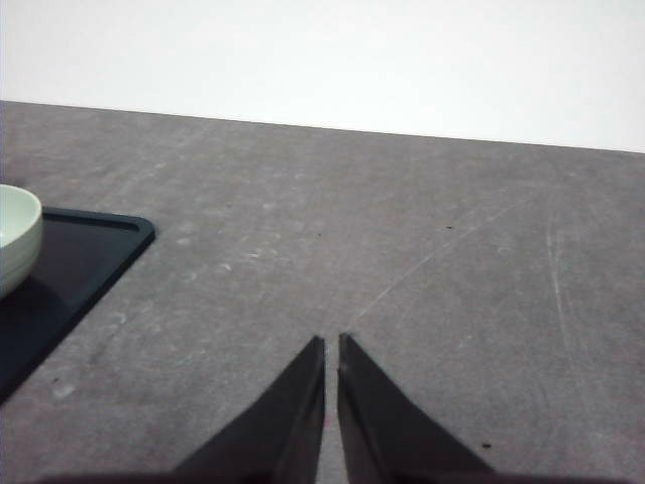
Question: Which has the lower depth value, the dark tray located at [95, 253] or point [526, 325]?
Answer: Point [526, 325].

Question: Which has the lower depth value, point [174, 330] or point [611, 182]?
Answer: Point [174, 330].

Question: Which has the lower depth value, point [215, 212] or point [369, 100]?
Answer: Point [215, 212].

Question: Distance of point [75, 73] from the lens?
Answer: 722 millimetres.

Question: Estimate the distance that separates point [369, 100] and point [611, 182].
Answer: 341 millimetres.

Question: what depth is point [277, 48] at
Answer: 660 millimetres.

